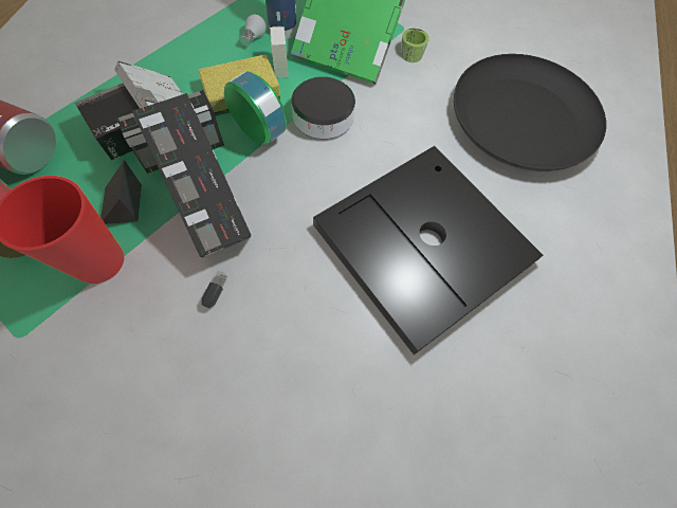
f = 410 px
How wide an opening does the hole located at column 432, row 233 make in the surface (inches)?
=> about 1.2 inches
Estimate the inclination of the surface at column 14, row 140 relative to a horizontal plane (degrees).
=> about 90 deg
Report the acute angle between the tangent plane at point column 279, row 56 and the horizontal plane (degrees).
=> about 90 deg
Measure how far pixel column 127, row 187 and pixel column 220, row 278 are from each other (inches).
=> about 6.0 inches
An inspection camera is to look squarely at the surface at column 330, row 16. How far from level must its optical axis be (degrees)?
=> about 53 deg
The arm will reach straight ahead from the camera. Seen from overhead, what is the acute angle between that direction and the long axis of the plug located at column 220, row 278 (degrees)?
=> about 15 deg
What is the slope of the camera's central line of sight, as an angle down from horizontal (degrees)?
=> about 65 deg
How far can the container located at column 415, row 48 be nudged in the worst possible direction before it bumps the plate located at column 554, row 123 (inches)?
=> about 2.8 inches
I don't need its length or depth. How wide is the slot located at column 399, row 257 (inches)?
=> about 1.9 inches
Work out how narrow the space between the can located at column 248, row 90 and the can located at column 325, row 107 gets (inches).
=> about 0.9 inches
